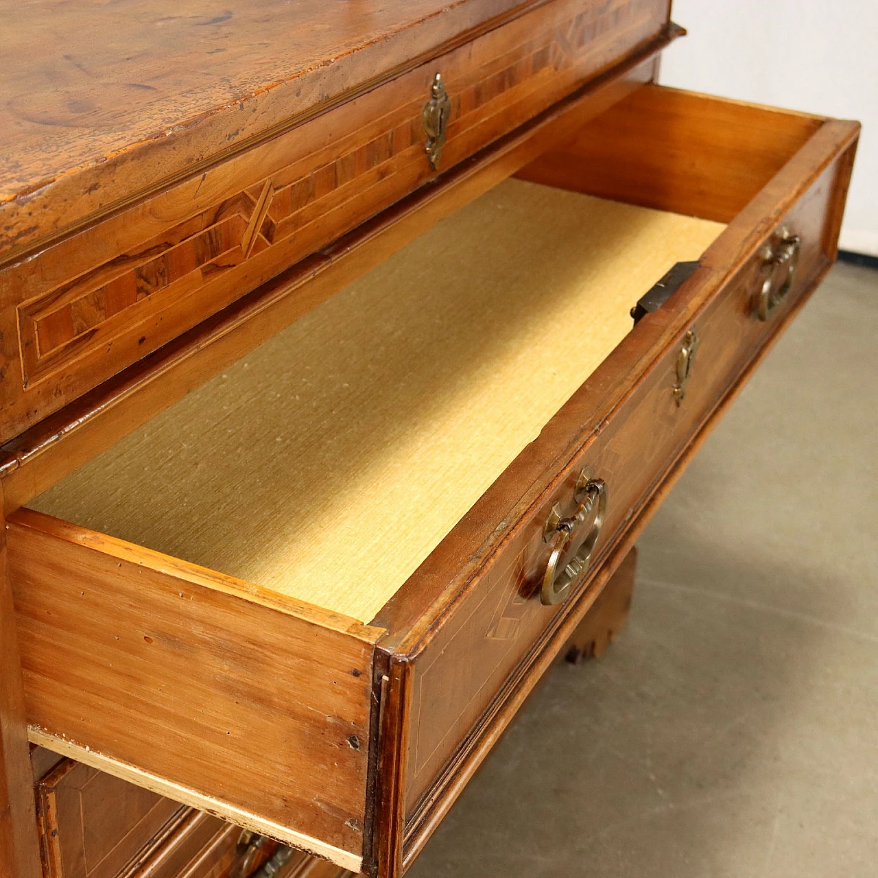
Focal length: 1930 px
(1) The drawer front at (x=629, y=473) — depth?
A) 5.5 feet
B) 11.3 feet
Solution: A)
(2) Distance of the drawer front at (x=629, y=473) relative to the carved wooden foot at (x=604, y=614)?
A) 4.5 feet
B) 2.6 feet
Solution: B)
